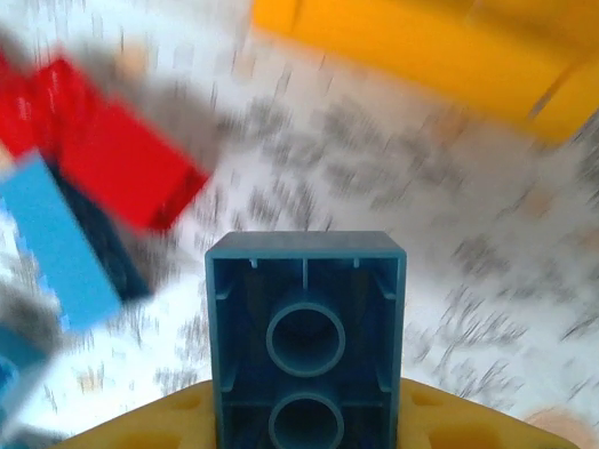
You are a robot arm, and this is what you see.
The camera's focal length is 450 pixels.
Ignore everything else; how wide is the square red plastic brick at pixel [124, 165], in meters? About 0.031 meters, judging by the image.
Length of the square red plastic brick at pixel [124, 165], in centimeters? My estimate is 4.4 centimeters.
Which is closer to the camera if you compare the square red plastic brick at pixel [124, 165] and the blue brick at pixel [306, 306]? The nearer one is the blue brick.
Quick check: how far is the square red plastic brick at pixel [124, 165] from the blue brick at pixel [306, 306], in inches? ~4.2 inches
